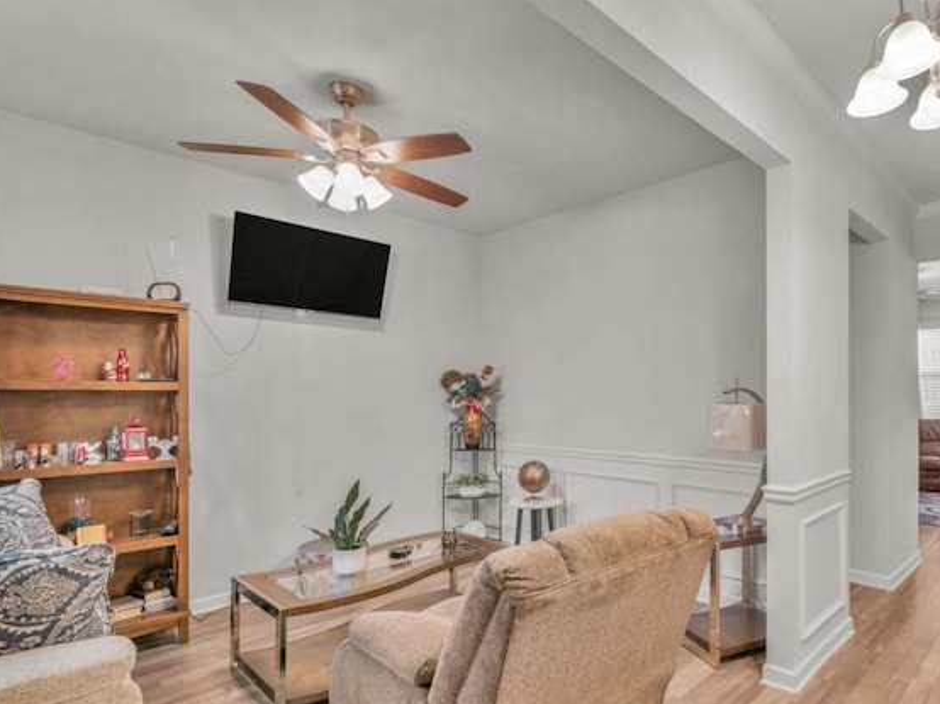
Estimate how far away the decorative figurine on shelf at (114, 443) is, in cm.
291.8
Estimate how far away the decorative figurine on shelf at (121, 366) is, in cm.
295.1
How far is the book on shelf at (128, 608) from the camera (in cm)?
284.2
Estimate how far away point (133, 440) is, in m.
2.94
